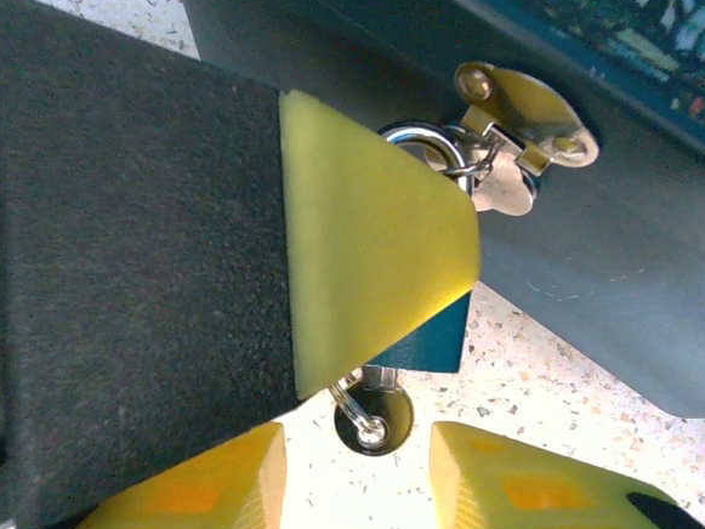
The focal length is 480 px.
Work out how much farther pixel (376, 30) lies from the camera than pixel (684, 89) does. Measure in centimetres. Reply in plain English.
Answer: By about 2.2 centimetres.
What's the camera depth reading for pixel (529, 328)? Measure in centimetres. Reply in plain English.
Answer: Somewhere near 15.8 centimetres.
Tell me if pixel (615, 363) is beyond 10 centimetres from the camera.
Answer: yes
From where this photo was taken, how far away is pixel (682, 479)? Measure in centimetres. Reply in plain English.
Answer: Pixel (682, 479) sits about 15.1 centimetres away.
